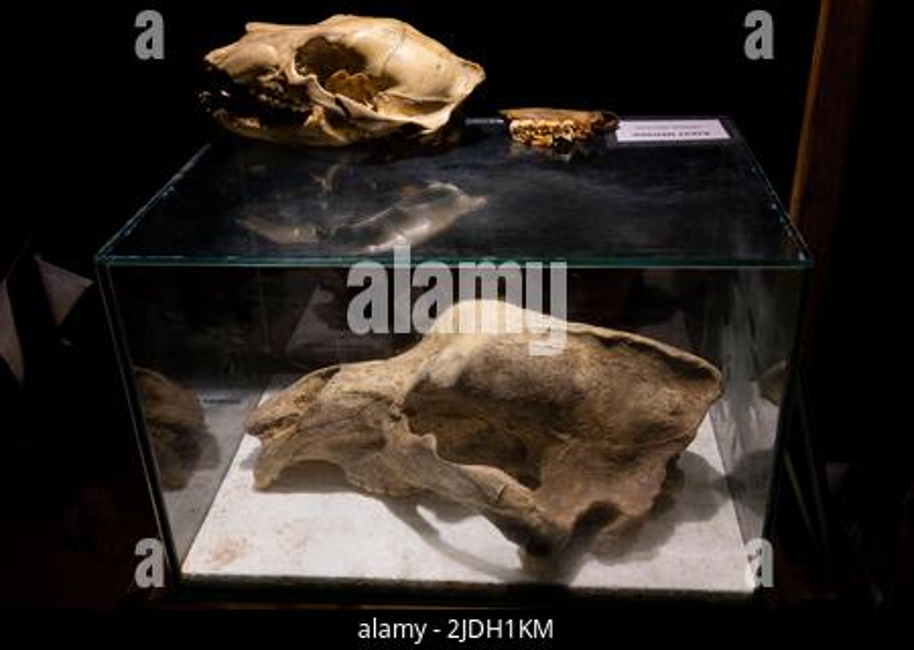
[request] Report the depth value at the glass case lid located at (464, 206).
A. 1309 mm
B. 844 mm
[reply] A.
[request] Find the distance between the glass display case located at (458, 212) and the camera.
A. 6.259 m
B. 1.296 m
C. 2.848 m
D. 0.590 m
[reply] B.
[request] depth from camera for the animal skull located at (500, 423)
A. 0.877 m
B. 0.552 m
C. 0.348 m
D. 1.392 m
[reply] D.
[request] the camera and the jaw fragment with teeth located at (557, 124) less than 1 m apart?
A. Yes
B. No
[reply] B.
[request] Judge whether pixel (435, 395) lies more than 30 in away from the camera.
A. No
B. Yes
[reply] B.
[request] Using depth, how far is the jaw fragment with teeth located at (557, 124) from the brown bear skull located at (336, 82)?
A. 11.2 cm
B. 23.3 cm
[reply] B.
